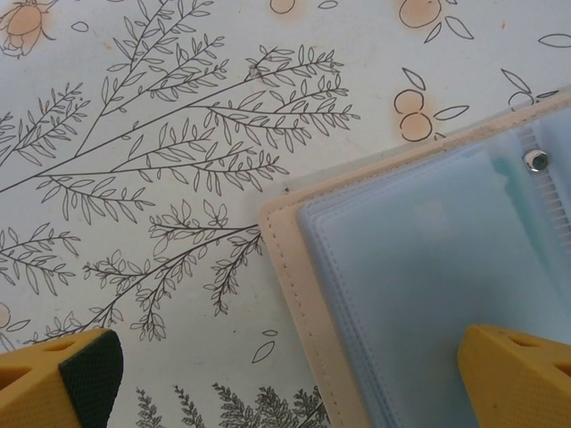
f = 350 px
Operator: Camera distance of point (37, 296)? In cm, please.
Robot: Estimated at 11.7cm.
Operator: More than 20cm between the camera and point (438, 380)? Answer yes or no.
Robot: no
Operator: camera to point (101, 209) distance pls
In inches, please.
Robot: That's 4.6in.
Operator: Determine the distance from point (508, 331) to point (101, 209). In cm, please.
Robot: Close to 12.3cm.
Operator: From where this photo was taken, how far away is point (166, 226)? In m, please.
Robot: It's about 0.114m away.
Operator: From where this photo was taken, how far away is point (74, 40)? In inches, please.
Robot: Somewhere near 4.7in.
